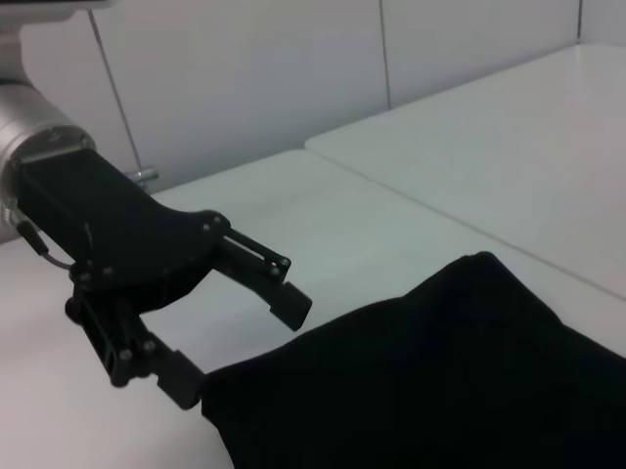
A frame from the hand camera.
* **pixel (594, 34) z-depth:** 1009 mm
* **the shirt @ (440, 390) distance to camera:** 377 mm
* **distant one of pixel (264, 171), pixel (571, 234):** pixel (264, 171)
